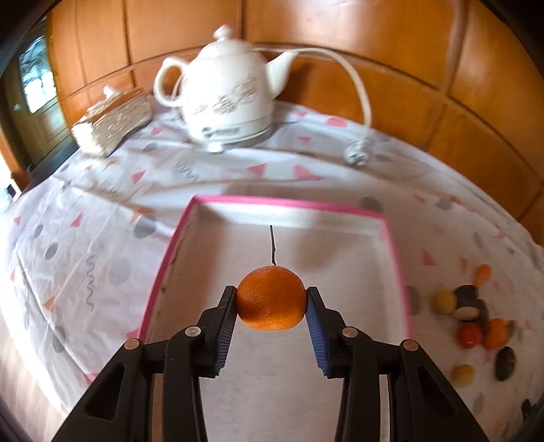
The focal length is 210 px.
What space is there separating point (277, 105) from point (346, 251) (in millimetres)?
313

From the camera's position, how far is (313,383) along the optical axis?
12.0 centimetres

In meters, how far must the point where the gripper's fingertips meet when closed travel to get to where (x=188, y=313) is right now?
0.07

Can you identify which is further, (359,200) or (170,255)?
(359,200)

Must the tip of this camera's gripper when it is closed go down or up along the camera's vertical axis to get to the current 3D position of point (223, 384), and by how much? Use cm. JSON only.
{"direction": "down", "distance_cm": 6.8}

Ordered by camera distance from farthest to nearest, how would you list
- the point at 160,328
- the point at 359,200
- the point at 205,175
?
the point at 205,175
the point at 359,200
the point at 160,328

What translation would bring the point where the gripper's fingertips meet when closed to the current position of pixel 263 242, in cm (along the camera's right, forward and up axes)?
(-0.6, 6.0, 3.0)

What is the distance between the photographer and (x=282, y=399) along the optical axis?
112 mm

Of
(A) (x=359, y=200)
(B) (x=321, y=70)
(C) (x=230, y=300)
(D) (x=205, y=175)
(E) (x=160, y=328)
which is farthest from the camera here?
(B) (x=321, y=70)

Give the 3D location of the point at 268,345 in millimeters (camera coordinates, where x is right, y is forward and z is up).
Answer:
(-2, 136, -78)

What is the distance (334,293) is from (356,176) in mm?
150

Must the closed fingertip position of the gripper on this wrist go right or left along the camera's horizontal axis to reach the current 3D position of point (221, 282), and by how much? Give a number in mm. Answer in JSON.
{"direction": "left", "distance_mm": 40}

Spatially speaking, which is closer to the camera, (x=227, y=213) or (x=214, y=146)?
(x=227, y=213)

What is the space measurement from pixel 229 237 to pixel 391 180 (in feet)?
0.80

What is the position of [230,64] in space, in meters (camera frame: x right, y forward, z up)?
(-0.053, 0.201, 0.227)

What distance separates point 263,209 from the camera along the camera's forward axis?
19.0cm

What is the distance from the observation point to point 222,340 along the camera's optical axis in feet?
0.25

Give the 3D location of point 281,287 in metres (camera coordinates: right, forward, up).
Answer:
(0.005, 0.104, -0.026)

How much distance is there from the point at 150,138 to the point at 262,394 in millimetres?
435

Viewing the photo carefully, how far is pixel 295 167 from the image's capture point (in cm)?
23.9

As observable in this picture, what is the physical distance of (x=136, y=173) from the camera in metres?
0.26

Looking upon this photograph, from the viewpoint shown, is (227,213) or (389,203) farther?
(389,203)

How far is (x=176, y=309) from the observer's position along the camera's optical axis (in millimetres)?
147

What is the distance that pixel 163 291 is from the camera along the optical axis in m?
0.14

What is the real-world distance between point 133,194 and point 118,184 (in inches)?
2.04

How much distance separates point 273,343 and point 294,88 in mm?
405

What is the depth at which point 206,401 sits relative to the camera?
0.353 feet
